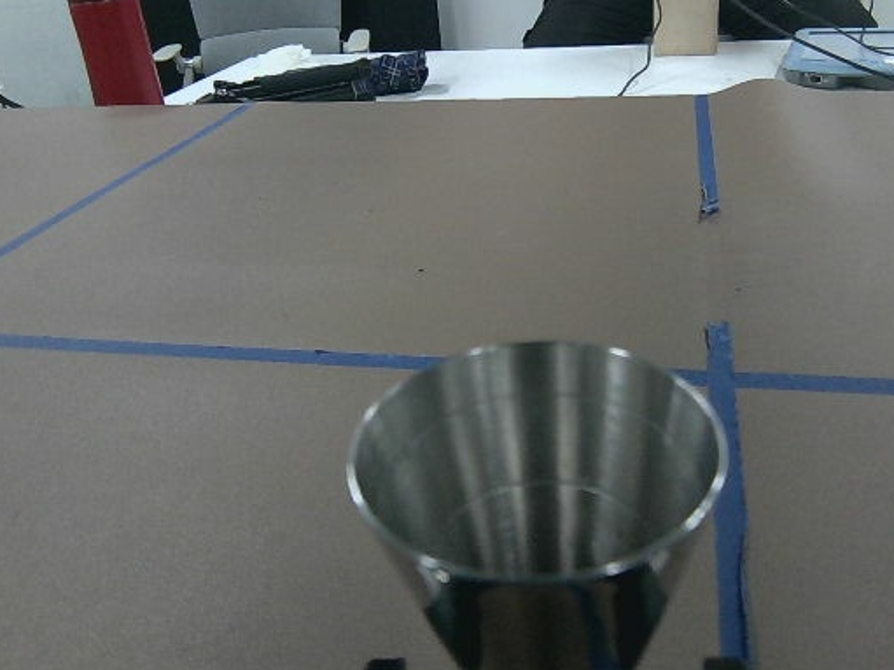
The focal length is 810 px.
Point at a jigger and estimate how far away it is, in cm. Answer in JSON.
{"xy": [537, 480], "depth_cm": 13.4}
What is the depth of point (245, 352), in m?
0.36
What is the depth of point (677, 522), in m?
0.12
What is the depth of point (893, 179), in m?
0.47
